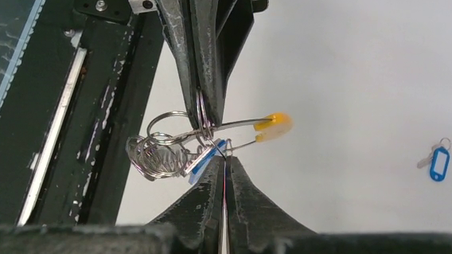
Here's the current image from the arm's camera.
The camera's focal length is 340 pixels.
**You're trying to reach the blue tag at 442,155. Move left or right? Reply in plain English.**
In the photo, the blue tag at 442,155 is found to the right of the gripper.

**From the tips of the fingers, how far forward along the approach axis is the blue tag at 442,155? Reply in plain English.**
Only counting the approach direction, the blue tag at 442,155 is forward of the fingertip plane by 17.7 cm.

